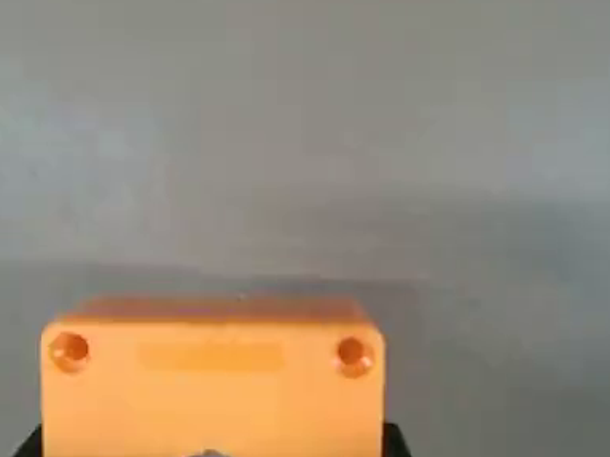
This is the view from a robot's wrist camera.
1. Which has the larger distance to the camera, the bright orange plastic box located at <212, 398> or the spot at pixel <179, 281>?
The spot at pixel <179, 281>
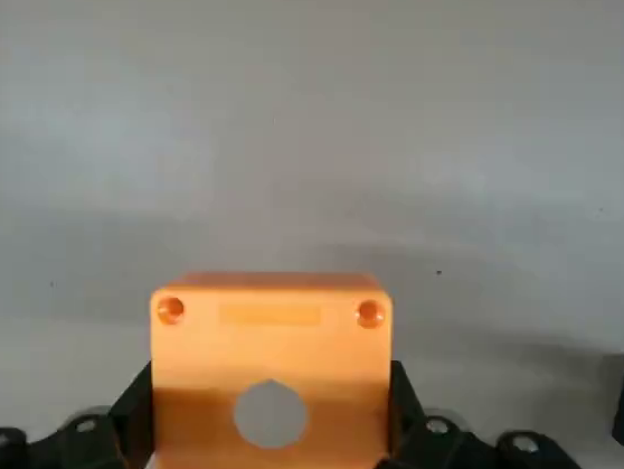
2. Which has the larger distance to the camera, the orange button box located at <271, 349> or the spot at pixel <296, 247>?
The spot at pixel <296, 247>
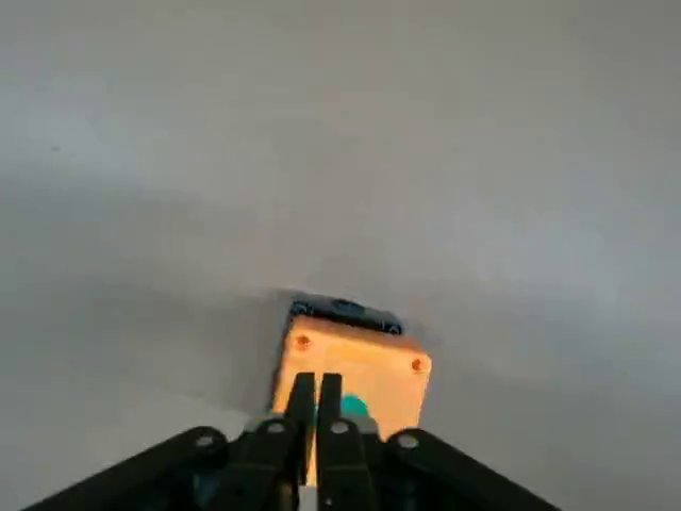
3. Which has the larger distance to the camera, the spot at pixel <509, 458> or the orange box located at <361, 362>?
The spot at pixel <509, 458>
